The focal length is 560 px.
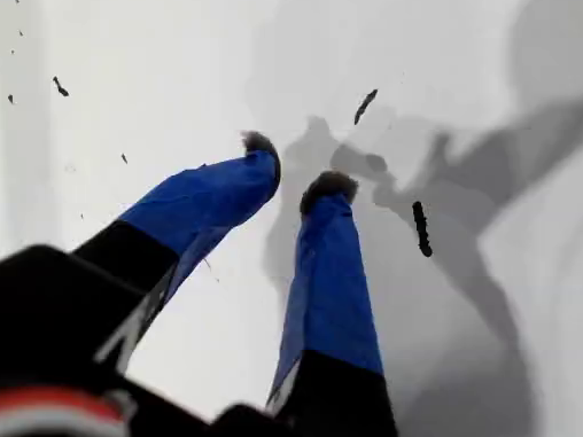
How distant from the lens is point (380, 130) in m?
0.16

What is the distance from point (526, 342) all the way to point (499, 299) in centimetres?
1.4

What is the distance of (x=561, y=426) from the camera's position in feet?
0.51

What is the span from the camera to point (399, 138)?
160mm

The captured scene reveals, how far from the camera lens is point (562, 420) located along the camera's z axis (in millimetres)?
154

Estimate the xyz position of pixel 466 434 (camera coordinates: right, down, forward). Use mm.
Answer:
(53, 66, 169)

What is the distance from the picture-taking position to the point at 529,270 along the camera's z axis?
0.497 ft

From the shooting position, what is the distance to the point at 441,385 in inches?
6.68

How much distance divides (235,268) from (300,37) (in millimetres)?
80

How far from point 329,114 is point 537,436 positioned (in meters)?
0.11

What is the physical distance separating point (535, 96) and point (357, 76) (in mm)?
48

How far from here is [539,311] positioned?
15.2 centimetres

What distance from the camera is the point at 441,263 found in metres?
0.16

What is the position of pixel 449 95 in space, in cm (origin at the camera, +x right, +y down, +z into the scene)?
(4.2, -3.3, 15.2)

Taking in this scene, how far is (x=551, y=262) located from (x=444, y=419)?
59 mm

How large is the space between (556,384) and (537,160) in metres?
0.06

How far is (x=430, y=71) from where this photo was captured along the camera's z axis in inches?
6.02

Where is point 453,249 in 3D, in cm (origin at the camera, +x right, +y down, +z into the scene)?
(4.7, 0.9, 16.0)
